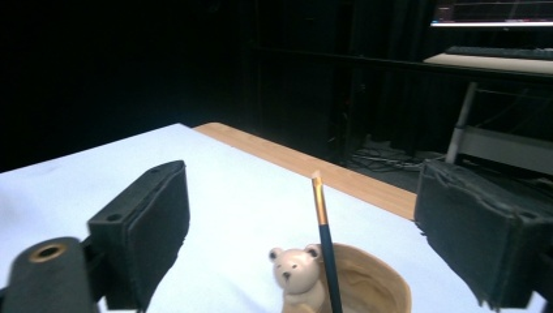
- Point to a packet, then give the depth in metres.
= Not visible.
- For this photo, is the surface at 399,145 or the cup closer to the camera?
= cup
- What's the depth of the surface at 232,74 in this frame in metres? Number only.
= 1.5
